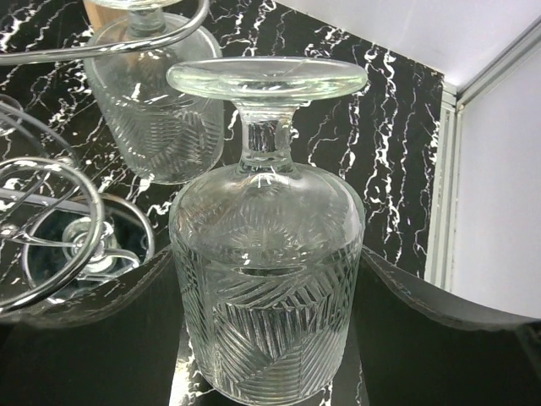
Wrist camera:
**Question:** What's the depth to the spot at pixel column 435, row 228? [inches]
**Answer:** 20.8 inches

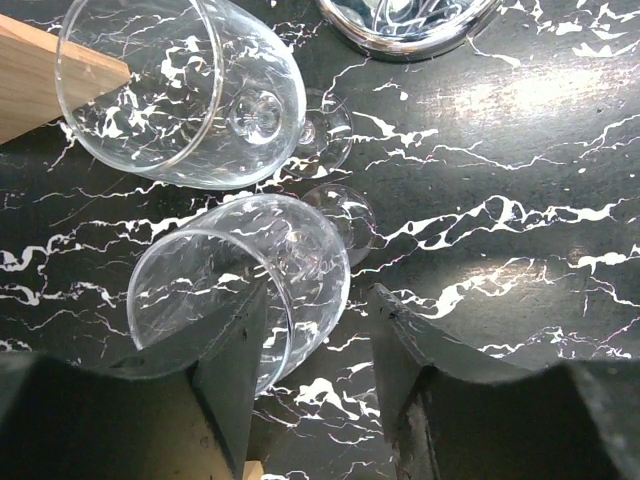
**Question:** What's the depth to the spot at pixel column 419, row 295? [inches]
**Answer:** 12.1 inches

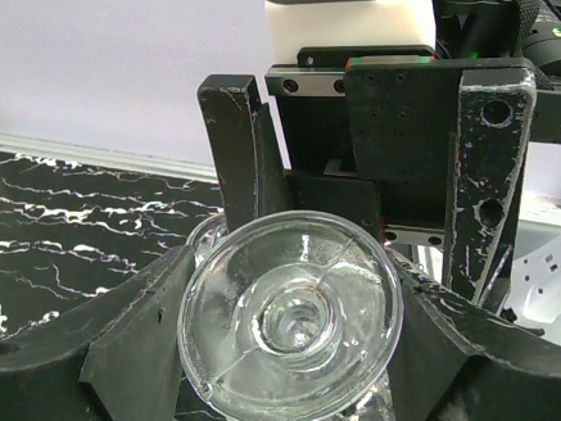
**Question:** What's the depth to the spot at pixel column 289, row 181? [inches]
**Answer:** 8.0 inches

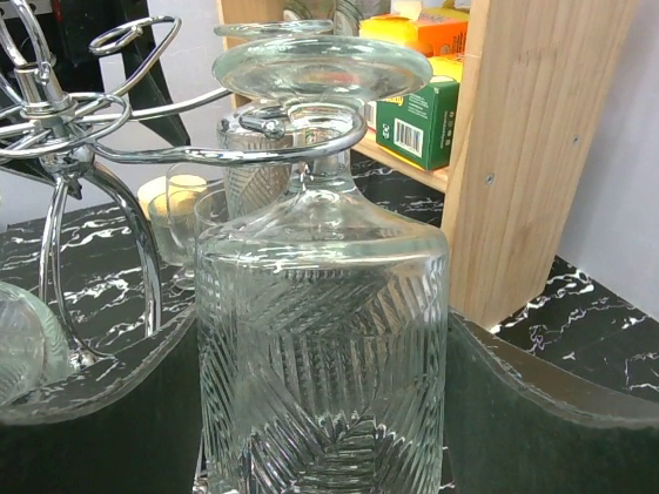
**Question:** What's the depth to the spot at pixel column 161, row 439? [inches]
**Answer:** 3.5 inches

